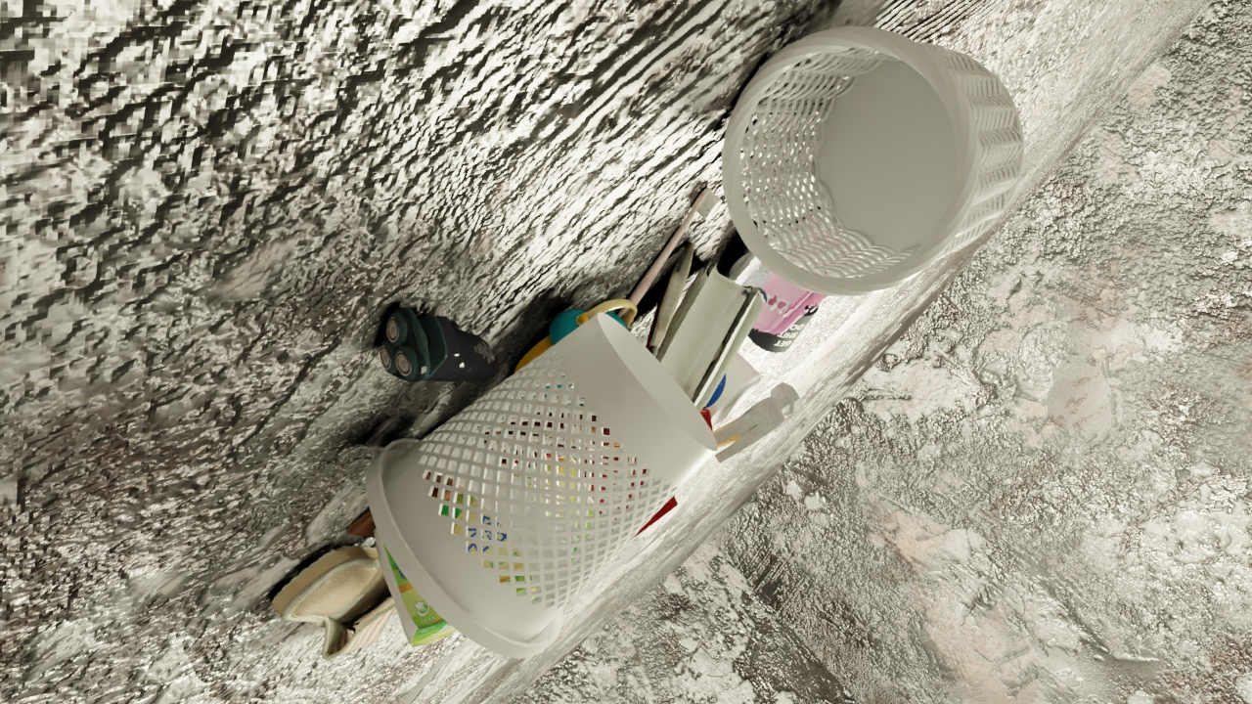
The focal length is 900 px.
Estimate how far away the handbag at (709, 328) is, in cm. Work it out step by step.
Edge pixels: (759, 289), (694, 406)
Real span ≈ 13.7 cm
Apparent span = √((759 - 694)² + (406 - 289)²) = 134 px
Depth = focal length · real span / apparent span = 900 · 13.7 / 134 = 92.0 cm
